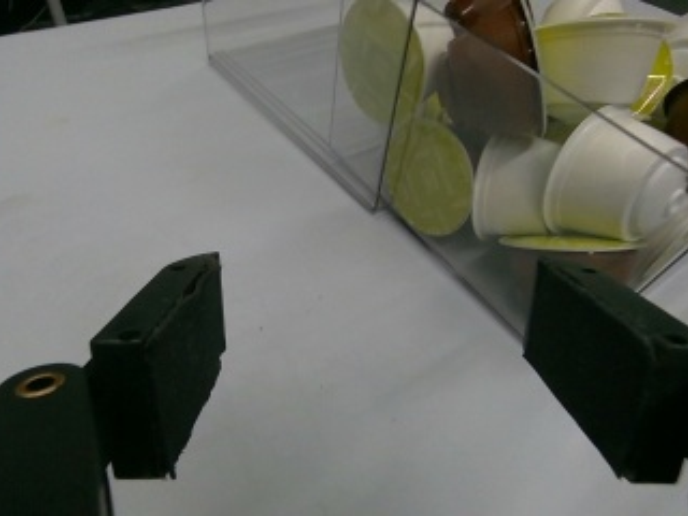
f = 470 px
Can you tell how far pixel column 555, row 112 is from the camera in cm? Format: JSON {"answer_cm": 22.6}
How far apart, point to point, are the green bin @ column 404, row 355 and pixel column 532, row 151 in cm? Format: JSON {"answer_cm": null}
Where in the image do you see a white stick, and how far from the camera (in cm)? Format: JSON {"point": null, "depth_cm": null}
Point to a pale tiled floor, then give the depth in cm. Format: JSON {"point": null, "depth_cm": null}
